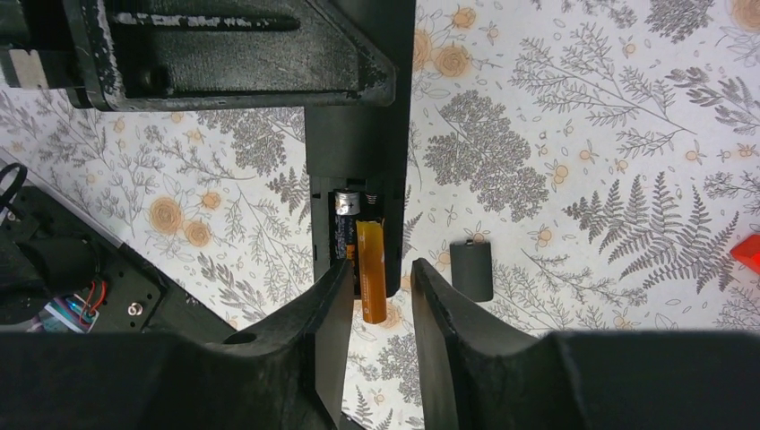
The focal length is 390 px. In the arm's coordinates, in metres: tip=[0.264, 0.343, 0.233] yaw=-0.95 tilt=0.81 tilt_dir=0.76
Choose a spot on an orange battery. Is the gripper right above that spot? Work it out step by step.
Orange battery: pixel (367, 227)
Spot straight below the gripper: (383, 264)
Error right in the image ≈ -0.005 m
Error up in the image ≈ 0.015 m
Image right, in the arm's axes = (cos(yaw), sin(yaw)) = (cos(-0.95), sin(-0.95)) = (0.582, -0.813)
Image up, in the arm's axes = (-sin(yaw), cos(yaw)) = (0.813, 0.582)
Move = error right × image right + error up × image up = -0.005 × (0.582, -0.813) + 0.015 × (0.813, 0.582) = (0.009, 0.013) m
Goal = tip + move = (0.264, 0.343) + (0.009, 0.013) = (0.273, 0.356) m
Length of the move = √(0.009² + 0.013²) = 0.016 m
Lined up (within 0.02 m)? 0.016 < 0.02, so yes
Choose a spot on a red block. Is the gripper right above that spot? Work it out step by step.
Red block: pixel (742, 254)
Spot straight below the gripper: (383, 264)
Error right in the image ≈ 0.281 m
Error up in the image ≈ -0.029 m, ignoring height (the point only appears above the landing spot because of the viewpoint)
Image right, in the arm's axes = (cos(yaw), sin(yaw)) = (cos(-0.95), sin(-0.95)) = (0.582, -0.813)
Image up, in the arm's axes = (-sin(yaw), cos(yaw)) = (0.813, 0.582)
Move = error right × image right + error up × image up = 0.281 × (0.582, -0.813) + (-0.029) × (0.813, 0.582) = (0.140, -0.245) m
Goal = tip + move = (0.264, 0.343) + (0.140, -0.245) = (0.404, 0.098) m
Length of the move = √(0.140² + (-0.245)²) = 0.282 m
Lined up (within 0.02 m)? 0.282 ≥ 0.02, so no
